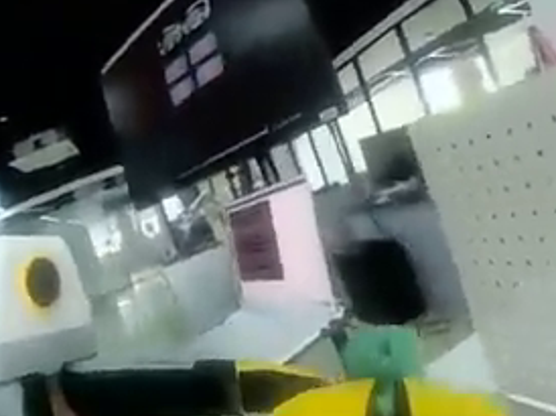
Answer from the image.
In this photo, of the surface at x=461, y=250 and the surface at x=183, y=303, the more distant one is the surface at x=183, y=303.
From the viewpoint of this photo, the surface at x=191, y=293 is 13.5 feet away.
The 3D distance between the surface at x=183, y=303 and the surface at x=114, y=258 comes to 8.1 feet.
